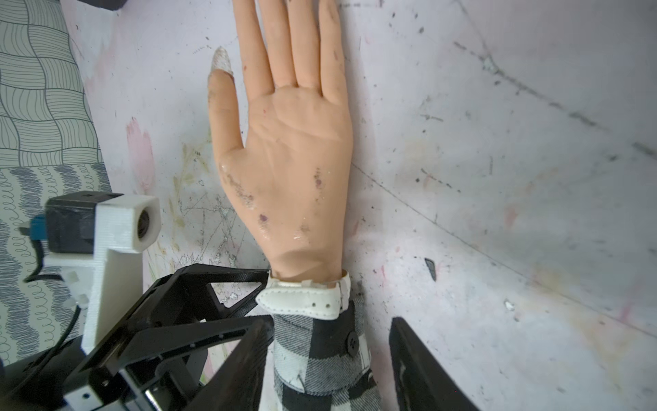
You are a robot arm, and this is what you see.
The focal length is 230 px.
Query: Distance of the pale cream strap @ (309, 298) from the gripper fingertips?
Result: The gap is 0.033 m.
